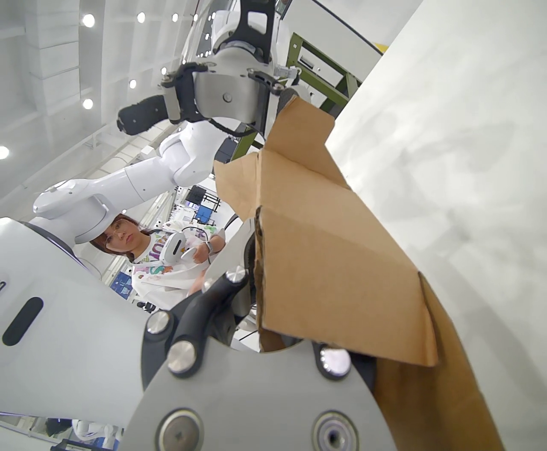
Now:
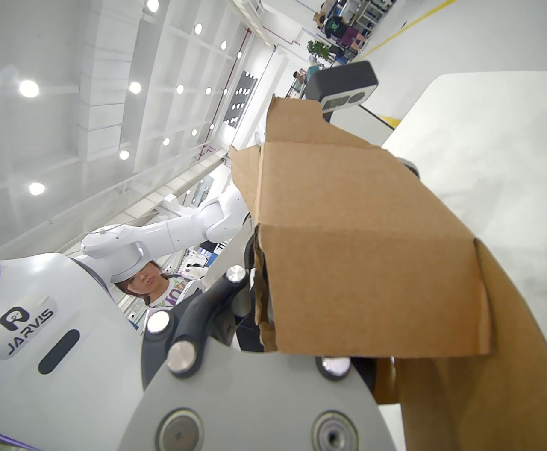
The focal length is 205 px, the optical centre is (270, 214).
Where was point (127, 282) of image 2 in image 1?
[105, 242]
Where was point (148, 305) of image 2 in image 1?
[132, 261]
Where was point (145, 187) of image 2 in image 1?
[118, 139]
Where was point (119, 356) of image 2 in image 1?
[94, 318]
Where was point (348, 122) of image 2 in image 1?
[338, 49]
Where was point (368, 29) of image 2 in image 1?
out of view
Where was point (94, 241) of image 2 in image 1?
[46, 200]
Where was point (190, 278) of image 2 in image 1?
[171, 231]
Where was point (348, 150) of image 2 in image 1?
moved
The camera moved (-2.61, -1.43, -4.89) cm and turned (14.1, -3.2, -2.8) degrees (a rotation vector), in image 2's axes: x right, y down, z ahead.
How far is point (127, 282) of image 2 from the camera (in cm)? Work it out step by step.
Match in image 1: (105, 242)
Lens distortion: too large to triangulate
Estimated depth ≈ 81.0 cm
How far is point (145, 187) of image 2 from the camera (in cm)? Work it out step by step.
Match in image 1: (118, 139)
Lens distortion: too large to triangulate
Estimated depth ≈ 554.5 cm
